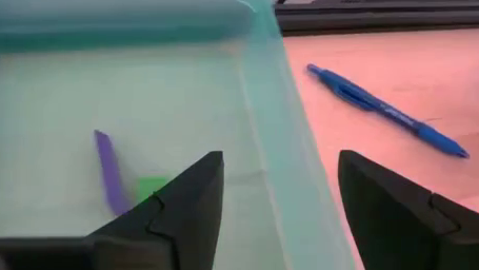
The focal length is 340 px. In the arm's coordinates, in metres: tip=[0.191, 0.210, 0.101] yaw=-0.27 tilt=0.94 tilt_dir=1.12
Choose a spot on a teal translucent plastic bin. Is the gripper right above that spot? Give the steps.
Teal translucent plastic bin: pixel (275, 105)
Spot straight below the gripper: (224, 241)
Offset right in the picture ≈ 0.033 m
Offset up in the picture ≈ 0.097 m
Picture right, in the arm's axes = (cos(yaw), sin(yaw)) = (cos(-0.27), sin(-0.27)) = (0.964, -0.267)
Picture up, in the arm's axes = (-sin(yaw), cos(yaw)) = (0.267, 0.964)
Move = offset right × picture right + offset up × picture up = 0.033 × (0.964, -0.267) + 0.097 × (0.267, 0.964) = (0.058, 0.085) m
Target = tip + move = (0.191, 0.210) + (0.058, 0.085) = (0.249, 0.295) m
Length of the move = √(0.058² + 0.085²) = 0.103 m
Lined up (within 0.02 m)? 0.103 ≥ 0.02, so no
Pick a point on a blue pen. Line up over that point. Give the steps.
Blue pen: pixel (387, 110)
Spot straight below the gripper: (224, 241)
Offset right in the picture ≈ 0.123 m
Offset up in the picture ≈ 0.102 m
Picture right, in the arm's axes = (cos(yaw), sin(yaw)) = (cos(-0.27), sin(-0.27)) = (0.964, -0.267)
Picture up, in the arm's axes = (-sin(yaw), cos(yaw)) = (0.267, 0.964)
Move = offset right × picture right + offset up × picture up = 0.123 × (0.964, -0.267) + 0.102 × (0.267, 0.964) = (0.146, 0.065) m
Target = tip + move = (0.191, 0.210) + (0.146, 0.065) = (0.337, 0.275) m
Length of the move = √(0.146² + 0.065²) = 0.160 m
Already lined up (within 0.02 m)? 0.160 ≥ 0.02, so no
